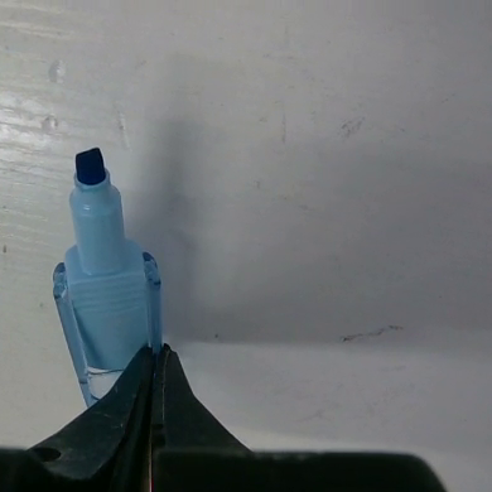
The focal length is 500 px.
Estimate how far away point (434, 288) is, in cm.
13.9
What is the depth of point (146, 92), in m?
0.115
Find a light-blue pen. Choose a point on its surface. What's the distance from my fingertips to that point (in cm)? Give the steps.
Where the fingertips would meet: at (155, 361), depth ≈ 14.9 cm
Light-blue pen: at (106, 287), depth ≈ 12.4 cm
Ahead = object depth - fingertip depth = 12.4 - 14.9 = -2.5 cm
Right of the fingertips ≈ -1.1 cm
Down from the fingertips ≈ -2.2 cm
Total distance = √(ahead² + right² + down²) = √((-2.5)² + (-1.1)² + (-2.2)²) = 3.5 cm
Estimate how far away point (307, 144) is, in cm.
11.9
